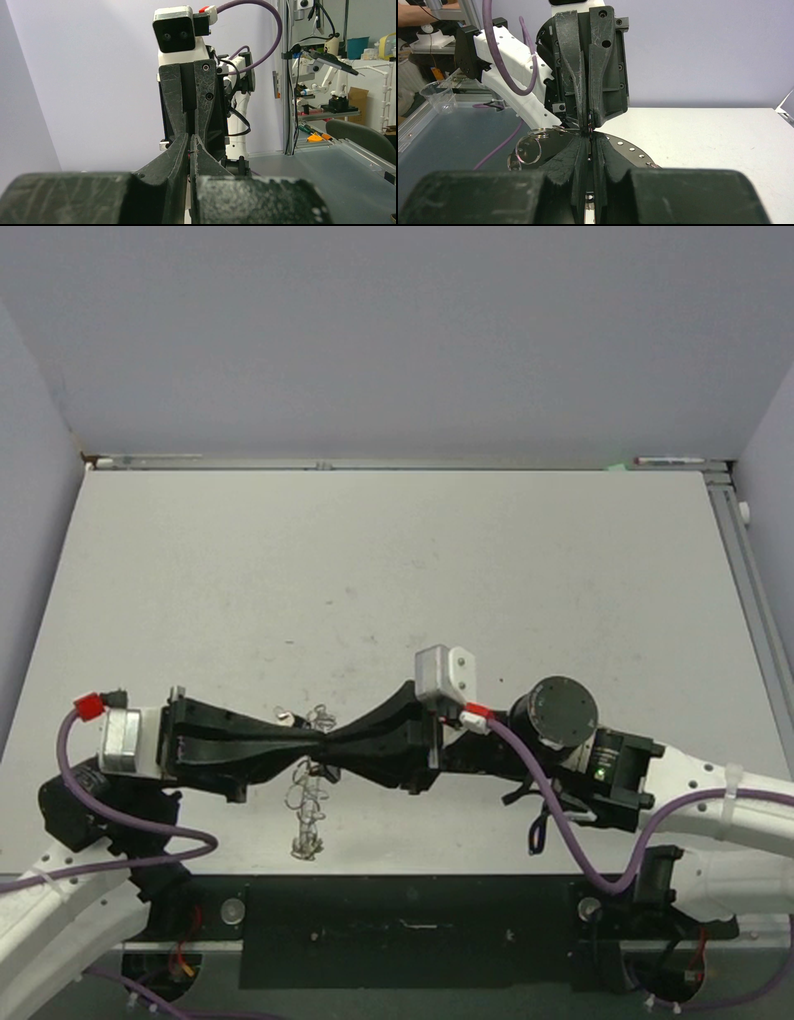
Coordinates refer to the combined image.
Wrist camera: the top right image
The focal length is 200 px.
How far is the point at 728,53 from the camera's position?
629 mm

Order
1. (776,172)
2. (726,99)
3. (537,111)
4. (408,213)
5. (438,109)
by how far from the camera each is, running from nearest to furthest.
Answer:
(408,213), (537,111), (776,172), (438,109), (726,99)

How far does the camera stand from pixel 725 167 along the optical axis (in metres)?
0.548

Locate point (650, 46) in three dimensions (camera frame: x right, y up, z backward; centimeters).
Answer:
(16.7, 19.9, -61.1)

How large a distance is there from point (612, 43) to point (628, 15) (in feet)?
1.446

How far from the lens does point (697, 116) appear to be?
0.711 metres

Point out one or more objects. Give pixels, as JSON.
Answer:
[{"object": "flat silver disc", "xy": [633, 150]}]

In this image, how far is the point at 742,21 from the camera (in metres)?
0.565

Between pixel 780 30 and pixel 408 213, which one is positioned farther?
pixel 780 30

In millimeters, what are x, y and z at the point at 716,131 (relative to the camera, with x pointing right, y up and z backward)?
(400, -63, -659)

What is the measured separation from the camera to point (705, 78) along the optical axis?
2.255 ft

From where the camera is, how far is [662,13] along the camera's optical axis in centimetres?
55.2

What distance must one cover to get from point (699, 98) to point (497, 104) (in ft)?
2.400

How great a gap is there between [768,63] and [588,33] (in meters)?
0.744

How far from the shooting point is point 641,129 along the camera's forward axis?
658 mm

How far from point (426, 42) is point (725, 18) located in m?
1.417

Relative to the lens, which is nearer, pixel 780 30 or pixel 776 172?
pixel 776 172

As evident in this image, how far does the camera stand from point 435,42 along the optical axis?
1.119 m
